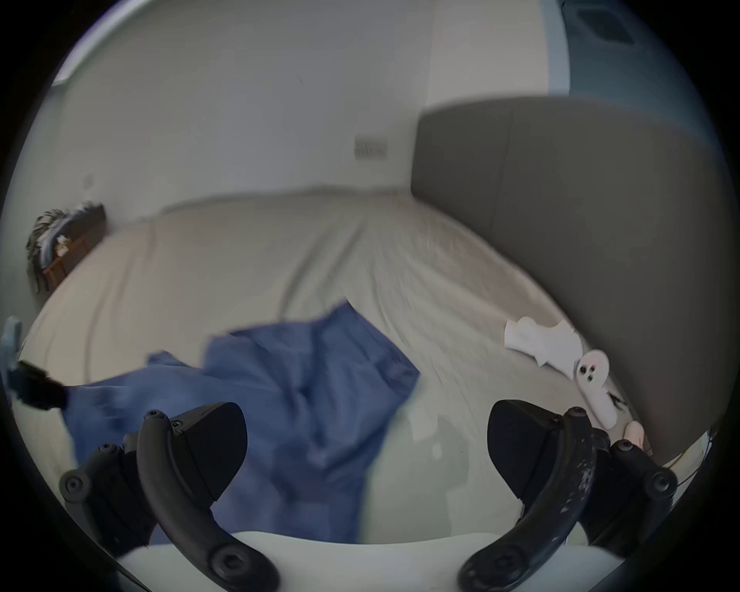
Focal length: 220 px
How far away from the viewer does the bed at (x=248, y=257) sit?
17.5 inches
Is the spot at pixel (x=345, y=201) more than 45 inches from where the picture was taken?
no
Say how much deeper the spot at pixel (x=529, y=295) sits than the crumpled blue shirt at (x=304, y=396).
6.8 inches
